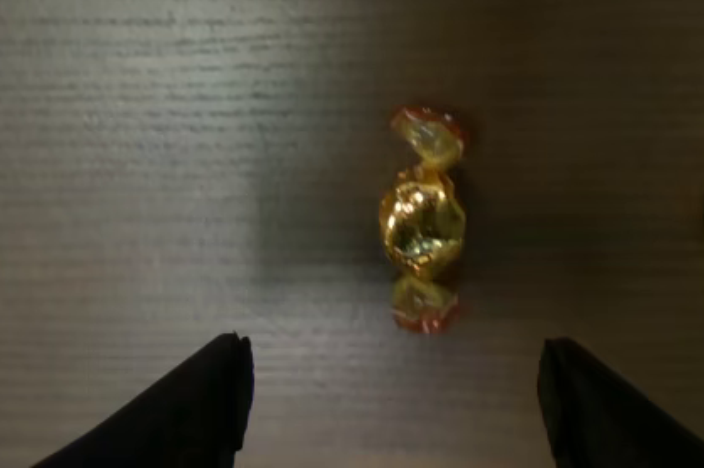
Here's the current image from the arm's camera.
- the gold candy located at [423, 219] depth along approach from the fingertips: 3 cm.
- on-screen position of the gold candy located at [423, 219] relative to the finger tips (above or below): Above.
